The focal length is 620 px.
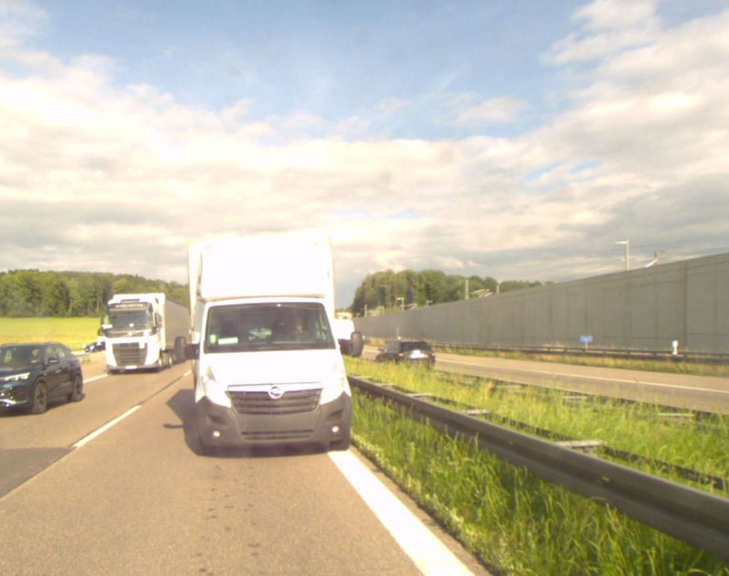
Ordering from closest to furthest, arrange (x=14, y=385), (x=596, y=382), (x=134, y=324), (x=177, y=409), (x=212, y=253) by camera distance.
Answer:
1. (x=212, y=253)
2. (x=14, y=385)
3. (x=177, y=409)
4. (x=596, y=382)
5. (x=134, y=324)

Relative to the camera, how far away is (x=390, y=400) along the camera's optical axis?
9022 mm

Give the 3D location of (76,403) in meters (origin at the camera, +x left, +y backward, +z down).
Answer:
(7.60, -14.88, 2.98)

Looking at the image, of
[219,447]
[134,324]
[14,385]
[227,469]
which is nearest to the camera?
[219,447]

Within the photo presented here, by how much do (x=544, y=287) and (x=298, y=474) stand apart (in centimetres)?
4980

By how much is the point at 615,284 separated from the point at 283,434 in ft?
136

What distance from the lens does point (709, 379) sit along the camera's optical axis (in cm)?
2545

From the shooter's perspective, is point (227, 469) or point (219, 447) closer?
point (219, 447)

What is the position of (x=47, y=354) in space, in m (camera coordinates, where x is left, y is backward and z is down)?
(7.67, -13.60, 1.56)

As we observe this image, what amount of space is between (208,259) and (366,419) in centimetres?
338

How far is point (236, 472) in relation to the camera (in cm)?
730

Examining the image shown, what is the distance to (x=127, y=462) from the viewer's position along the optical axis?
7.86m

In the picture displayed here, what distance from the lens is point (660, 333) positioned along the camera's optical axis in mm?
40726

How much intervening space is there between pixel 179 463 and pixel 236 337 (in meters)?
2.37

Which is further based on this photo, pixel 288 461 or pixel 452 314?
pixel 452 314

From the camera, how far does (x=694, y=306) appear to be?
38152 millimetres

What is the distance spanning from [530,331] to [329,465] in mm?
50957

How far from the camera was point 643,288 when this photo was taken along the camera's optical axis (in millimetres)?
42487

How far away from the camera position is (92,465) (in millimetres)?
7723

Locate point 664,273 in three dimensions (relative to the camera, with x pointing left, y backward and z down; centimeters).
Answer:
(-1699, -4064, -65)

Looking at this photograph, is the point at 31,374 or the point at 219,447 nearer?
the point at 219,447

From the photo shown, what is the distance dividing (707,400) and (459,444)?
13199 millimetres

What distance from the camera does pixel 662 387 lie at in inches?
828
